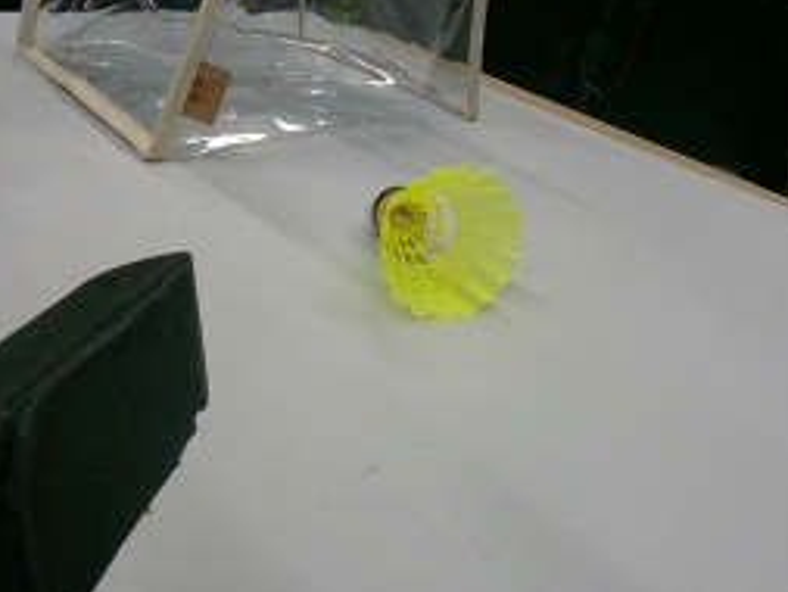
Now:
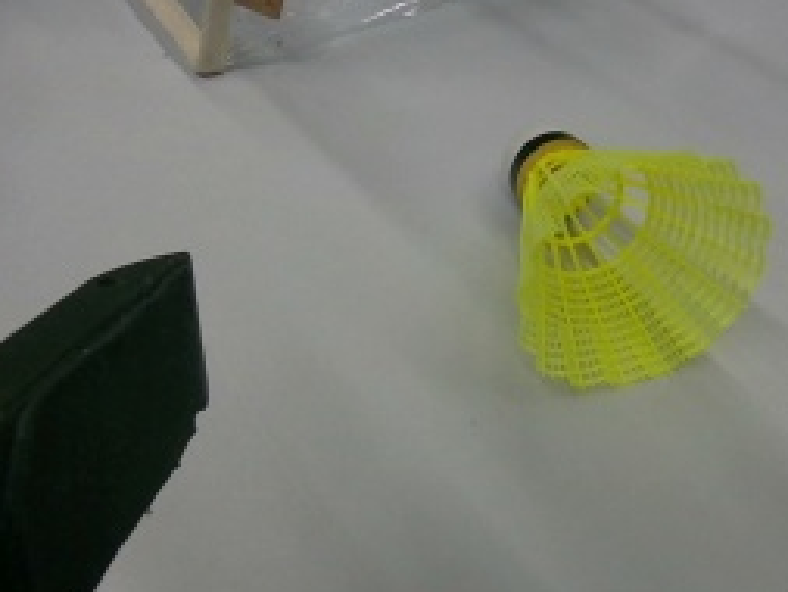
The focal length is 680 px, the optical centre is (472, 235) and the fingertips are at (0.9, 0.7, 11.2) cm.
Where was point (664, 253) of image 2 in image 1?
[467, 249]
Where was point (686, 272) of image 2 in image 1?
[478, 256]
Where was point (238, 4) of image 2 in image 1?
[183, 114]
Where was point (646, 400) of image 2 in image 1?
[461, 327]
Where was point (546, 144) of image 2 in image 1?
[392, 192]
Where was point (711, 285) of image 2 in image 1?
[493, 261]
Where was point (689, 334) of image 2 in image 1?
[483, 292]
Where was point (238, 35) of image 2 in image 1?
[179, 137]
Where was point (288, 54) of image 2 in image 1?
[210, 154]
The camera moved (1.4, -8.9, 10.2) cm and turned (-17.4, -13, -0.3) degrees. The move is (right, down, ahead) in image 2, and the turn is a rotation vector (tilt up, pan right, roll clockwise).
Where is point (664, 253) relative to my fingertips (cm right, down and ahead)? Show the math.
Same point in image 1: (467, 249)
Lens distortion: small
Corrected for the turn = (467, 249) rotated by (17.4, 13, 0.3) degrees = (629, 34)
Disparity in y = 34 - 253 = -219 px
Pixels from centre = 34 - 235 = -201 px
Depth = (focal length * move down - pixels from centre * move ahead) / disparity = (680 * (-8.9) - (-201) * 10.2) / (-219) = (-6052 - (-2050.2)) / (-219) = -4001.8 / (-219) = 18.3 cm
Right of the camera = (x - centre x) * depth / focal length = (664 - 472) * 18.3 / 680 = 5.2 cm
Down from the camera = (y - centre y) * depth / focal length = (253 - 235) * 18.3 / 680 = 0.5 cm
From the fingertips = (right, down, depth) - fingertips = (5.2, 0.5, 18.3) - (0.9, 0.7, 11.2) = (4.3, -0.2, 7.1) cm
Between the fingers? no
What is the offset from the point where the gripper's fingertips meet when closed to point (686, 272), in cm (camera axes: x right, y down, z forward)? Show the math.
Same point in image 1: (478, 256)
Lens distortion: small
Corrected for the turn = (478, 256) rotated by (17.4, 13, 0.3) degrees = (640, 42)
Disparity in y = 42 - 272 = -230 px
Pixels from centre = 42 - 235 = -193 px
Depth = (focal length * move down - pixels from centre * move ahead) / disparity = (680 * (-8.9) - (-193) * 10.2) / (-230) = (-6052 - (-1968.6)) / (-230) = -4083.4 / (-230) = 17.8 cm
Right of the camera = (x - centre x) * depth / focal length = (686 - 472) * 17.8 / 680 = 5.6 cm
Down from the camera = (y - centre y) * depth / focal length = (272 - 235) * 17.8 / 680 = 1.0 cm
From the fingertips = (right, down, depth) - fingertips = (5.6, 1.0, 17.8) - (0.9, 0.7, 11.2) = (4.7, 0.3, 6.6) cm
Between the fingers? no
